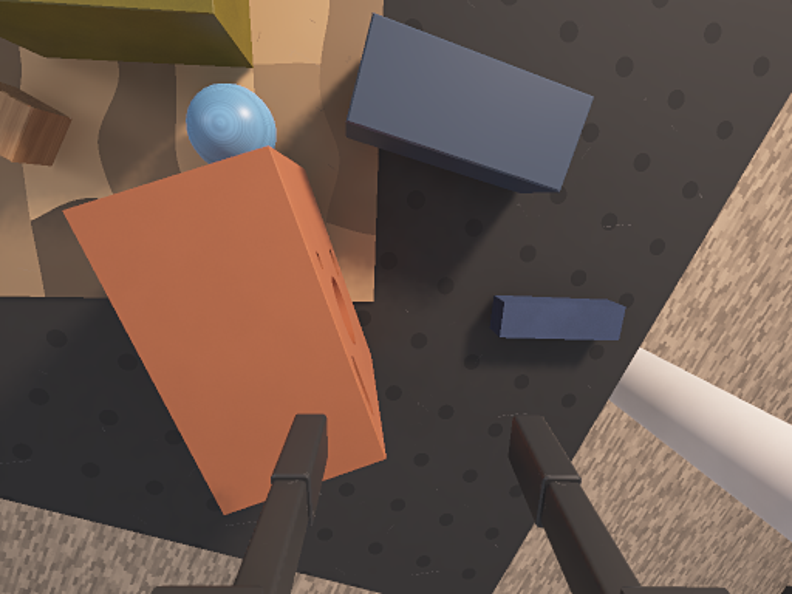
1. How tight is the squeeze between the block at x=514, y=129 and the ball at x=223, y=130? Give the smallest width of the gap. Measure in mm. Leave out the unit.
36
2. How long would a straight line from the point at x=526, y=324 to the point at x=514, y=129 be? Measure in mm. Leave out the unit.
120
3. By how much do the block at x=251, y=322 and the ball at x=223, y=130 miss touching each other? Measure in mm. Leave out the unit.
5
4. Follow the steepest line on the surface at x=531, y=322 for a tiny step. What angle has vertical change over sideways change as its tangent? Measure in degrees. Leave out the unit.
0
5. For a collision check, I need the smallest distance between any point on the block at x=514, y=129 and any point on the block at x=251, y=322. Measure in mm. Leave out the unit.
30
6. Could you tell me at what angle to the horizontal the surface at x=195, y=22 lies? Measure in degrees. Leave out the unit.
90
